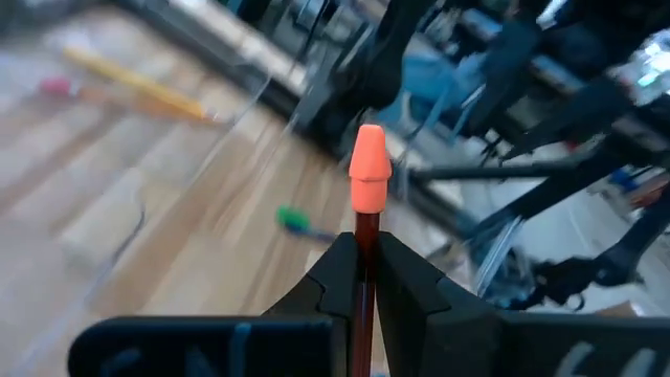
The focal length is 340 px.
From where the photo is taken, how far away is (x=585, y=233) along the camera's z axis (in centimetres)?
350.6

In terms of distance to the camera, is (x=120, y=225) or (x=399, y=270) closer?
(x=399, y=270)

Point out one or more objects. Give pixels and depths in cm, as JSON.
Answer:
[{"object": "red-brown pencil", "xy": [363, 224], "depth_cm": 10.0}]

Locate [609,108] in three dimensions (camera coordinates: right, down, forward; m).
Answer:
(0.204, -0.063, 0.252)

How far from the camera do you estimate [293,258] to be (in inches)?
16.23

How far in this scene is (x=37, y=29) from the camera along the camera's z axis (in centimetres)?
38.5

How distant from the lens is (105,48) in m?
0.427

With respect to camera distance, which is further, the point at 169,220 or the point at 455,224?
the point at 455,224

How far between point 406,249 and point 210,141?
40.4 centimetres

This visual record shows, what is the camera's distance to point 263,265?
1.257 feet

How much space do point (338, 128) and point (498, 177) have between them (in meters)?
0.281

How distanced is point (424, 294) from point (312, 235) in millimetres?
388

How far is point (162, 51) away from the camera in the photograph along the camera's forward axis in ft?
1.588

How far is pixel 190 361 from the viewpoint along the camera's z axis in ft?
0.116

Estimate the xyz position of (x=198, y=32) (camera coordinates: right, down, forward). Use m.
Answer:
(-0.226, -0.258, 0.548)

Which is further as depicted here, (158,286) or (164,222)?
(164,222)

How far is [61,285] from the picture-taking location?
268mm
